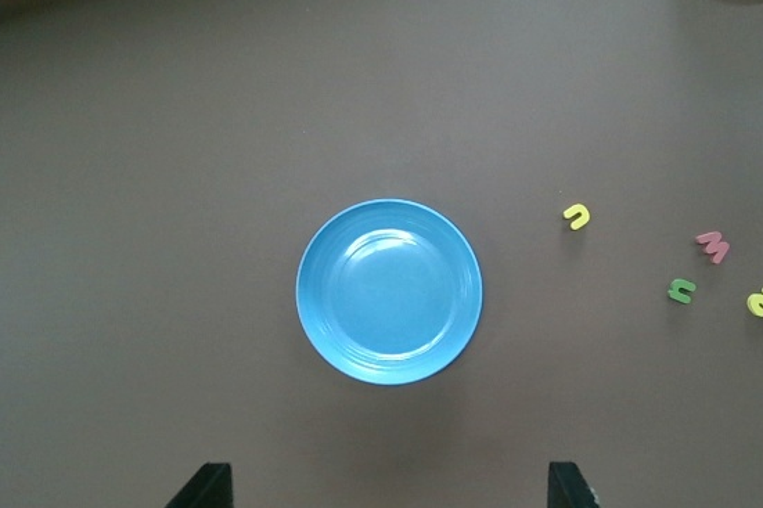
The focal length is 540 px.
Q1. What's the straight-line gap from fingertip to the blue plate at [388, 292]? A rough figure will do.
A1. approx 42cm

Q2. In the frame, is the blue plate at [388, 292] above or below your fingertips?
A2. above

